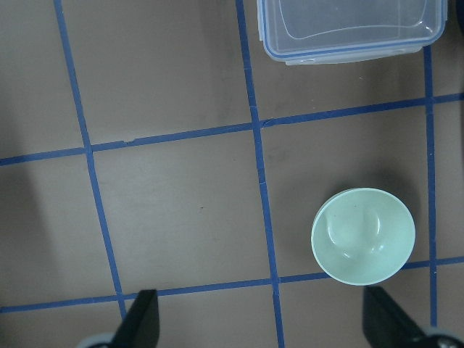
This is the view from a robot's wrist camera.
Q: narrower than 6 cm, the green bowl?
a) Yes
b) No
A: b
